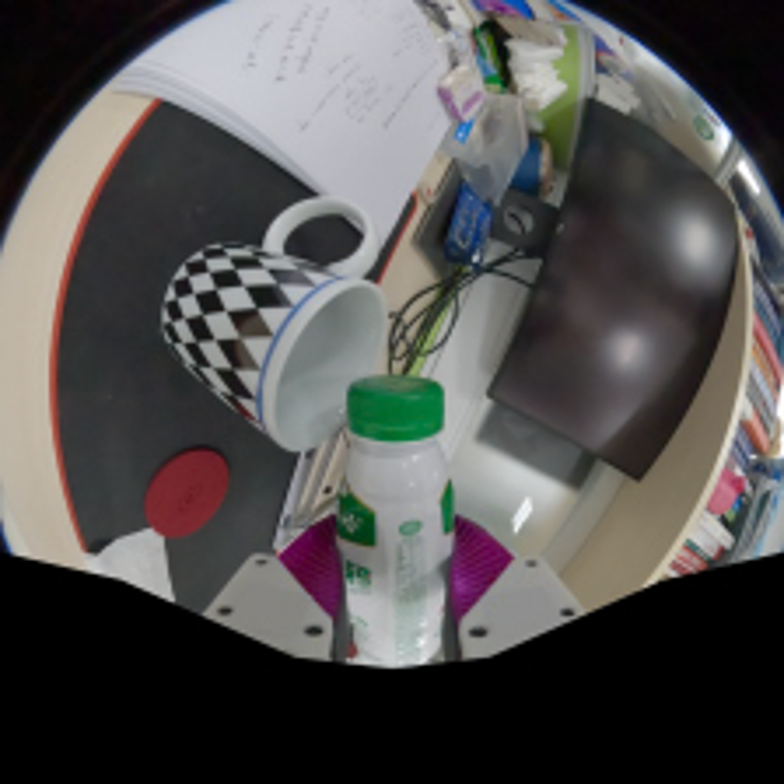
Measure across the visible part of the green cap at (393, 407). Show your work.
Real size ≈ 3.1 cm
Endpoints: (348, 407), (442, 407)
Apparent size = 442 - 348 = 94 px
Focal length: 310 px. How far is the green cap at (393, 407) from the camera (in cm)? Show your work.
Depth = focal length × real size / apparent size = 310 × 3.1 / 94 = 10.2 cm
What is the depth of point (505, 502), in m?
0.519
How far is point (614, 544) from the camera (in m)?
0.351
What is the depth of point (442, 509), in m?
0.103
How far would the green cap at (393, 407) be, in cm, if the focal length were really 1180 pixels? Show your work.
Depth = focal length × real size / apparent size = 1180 × 3.1 / 94 = 38.9 cm
